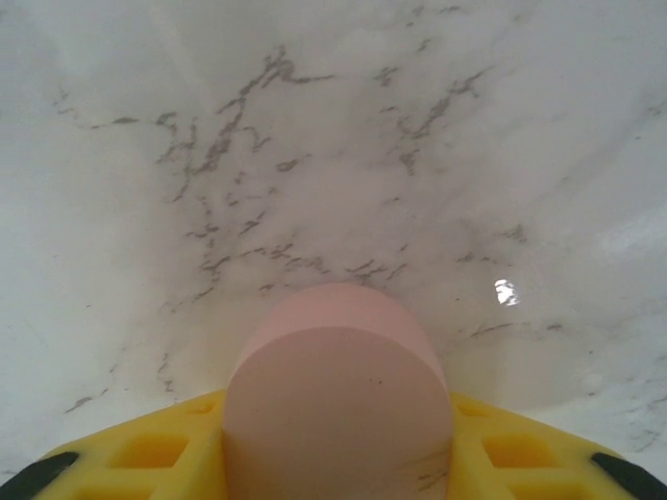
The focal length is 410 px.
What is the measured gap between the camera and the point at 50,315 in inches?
3.60

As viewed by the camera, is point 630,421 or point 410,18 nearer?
point 410,18

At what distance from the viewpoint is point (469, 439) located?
0.068m

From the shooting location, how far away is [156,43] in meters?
0.072

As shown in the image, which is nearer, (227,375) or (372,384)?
(372,384)

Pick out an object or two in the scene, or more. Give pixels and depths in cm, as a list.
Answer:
- marble desk [313,135]: 7.6 cm
- peach case [336,359]: 6.7 cm

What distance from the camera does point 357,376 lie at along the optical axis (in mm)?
67

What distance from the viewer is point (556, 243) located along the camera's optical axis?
8.1 centimetres

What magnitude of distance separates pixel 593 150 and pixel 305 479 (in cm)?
7.9

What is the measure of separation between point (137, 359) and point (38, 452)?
43mm

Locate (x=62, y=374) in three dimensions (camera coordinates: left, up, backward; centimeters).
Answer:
(6.5, -3.0, -9.7)

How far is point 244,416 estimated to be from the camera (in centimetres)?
6.9

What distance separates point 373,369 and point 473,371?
0.036 meters

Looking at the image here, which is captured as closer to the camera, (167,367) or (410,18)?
(410,18)

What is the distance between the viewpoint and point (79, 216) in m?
0.084

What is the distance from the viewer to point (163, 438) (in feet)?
0.228

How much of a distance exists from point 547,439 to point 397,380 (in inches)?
1.07

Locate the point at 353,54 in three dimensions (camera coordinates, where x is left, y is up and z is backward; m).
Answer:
(-0.003, 0.034, -0.072)
